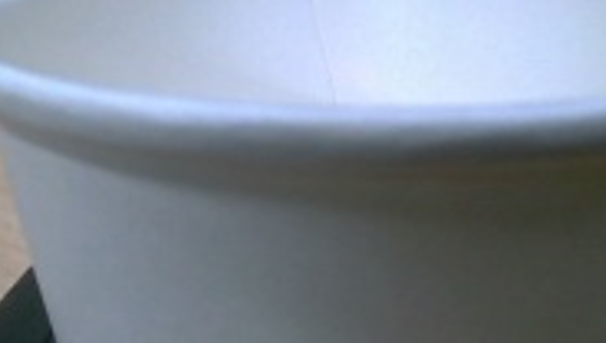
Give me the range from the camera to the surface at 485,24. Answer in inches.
That's 3.3 inches.
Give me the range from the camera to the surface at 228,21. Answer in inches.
That's 3.4 inches.
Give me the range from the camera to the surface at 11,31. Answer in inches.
That's 2.6 inches.
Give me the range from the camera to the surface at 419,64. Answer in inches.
That's 3.5 inches.
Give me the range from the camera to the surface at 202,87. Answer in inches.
That's 3.4 inches.
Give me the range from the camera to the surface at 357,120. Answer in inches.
That's 1.4 inches.
